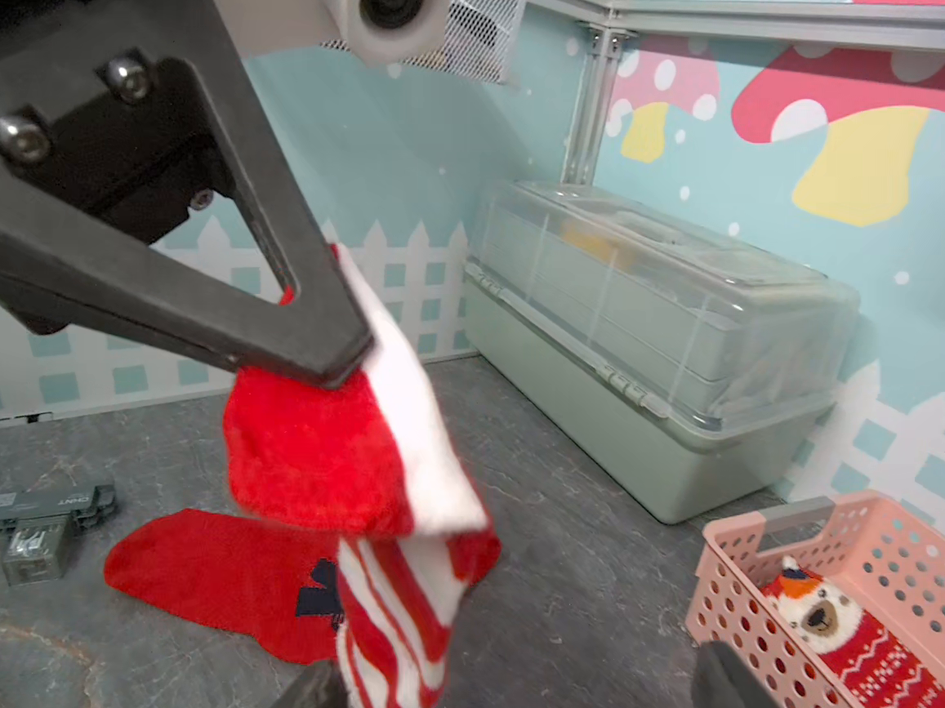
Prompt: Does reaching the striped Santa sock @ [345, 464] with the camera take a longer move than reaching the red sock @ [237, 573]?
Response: no

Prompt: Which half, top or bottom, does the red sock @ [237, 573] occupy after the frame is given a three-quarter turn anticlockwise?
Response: top

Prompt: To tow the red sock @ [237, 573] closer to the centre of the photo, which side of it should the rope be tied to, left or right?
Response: right

